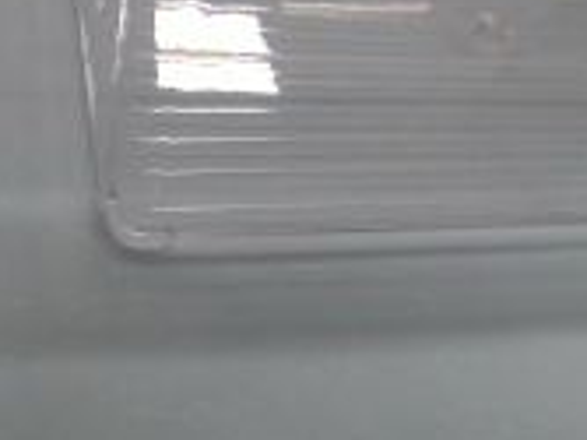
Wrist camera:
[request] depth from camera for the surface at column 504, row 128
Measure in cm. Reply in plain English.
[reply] Measured from the camera, the surface at column 504, row 128 is 23.2 cm away.
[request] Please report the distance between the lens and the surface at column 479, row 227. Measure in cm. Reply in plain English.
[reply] The surface at column 479, row 227 is at a depth of 20.2 cm.
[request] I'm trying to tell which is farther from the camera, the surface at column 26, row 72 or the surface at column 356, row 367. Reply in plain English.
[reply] Checking the surface at column 26, row 72 against the surface at column 356, row 367, the farther from the camera turns out to be the surface at column 26, row 72.
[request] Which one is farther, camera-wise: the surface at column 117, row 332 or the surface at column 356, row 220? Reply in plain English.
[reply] Out of the surface at column 117, row 332 and the surface at column 356, row 220, the one further from the camera is the surface at column 356, row 220.
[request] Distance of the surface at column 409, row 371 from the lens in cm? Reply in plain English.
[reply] The distance between the lens and the surface at column 409, row 371 is 17.1 cm.
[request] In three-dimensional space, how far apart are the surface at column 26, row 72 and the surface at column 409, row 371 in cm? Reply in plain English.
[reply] Between the surface at column 26, row 72 and the surface at column 409, row 371, the distance is 12.4 cm.
